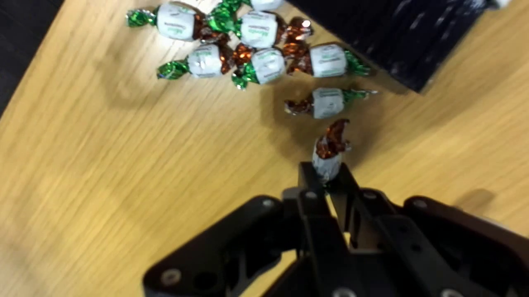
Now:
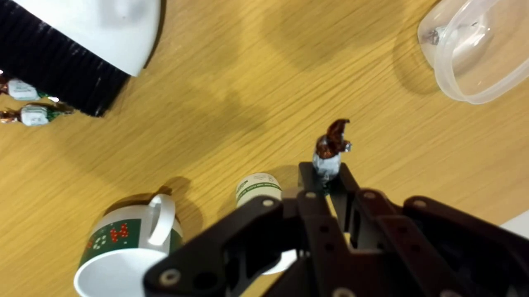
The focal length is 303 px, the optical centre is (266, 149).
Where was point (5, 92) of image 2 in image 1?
[303, 69]
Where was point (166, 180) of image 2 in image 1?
[460, 194]
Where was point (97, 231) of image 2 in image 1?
hidden
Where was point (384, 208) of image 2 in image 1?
on the gripper
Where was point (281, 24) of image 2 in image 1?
out of view
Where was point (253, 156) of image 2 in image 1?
out of view
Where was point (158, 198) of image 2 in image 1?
hidden
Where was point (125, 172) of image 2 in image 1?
[408, 185]
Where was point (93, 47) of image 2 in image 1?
out of view
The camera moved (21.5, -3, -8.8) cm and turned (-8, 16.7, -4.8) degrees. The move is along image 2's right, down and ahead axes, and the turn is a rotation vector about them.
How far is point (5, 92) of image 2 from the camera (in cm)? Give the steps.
In image 1: (303, 69)
Lens distortion: small
Without the rotation = (303, 69) rotated by (8, -16.7, 4.8) degrees = (222, 21)
Shift in x = 222 - 5 = 217 px
Pixels from centre = 222 - 266 = -44 px
Depth = (focal length × move right - pixels from centre × move ahead) / shift = (303 × 21.5 - (-44) × (-8.8)) / 217 = (6514.5 - 387.2) / 217 = 6127.3 / 217 = 28.2 cm
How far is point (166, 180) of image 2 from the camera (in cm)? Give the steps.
In image 1: (460, 194)
Lens distortion: small
Without the rotation = (460, 194) rotated by (8, -16.7, 4.8) degrees = (349, 159)
Shift in x = 349 - 166 = 183 px
Pixels from centre = 349 - 266 = 83 px
Depth = (focal length × move right - pixels from centre × move ahead) / shift = (303 × 21.5 - 83 × (-8.8)) / 183 = (6514.5 - (-730.4)) / 183 = 7244.9 / 183 = 39.6 cm
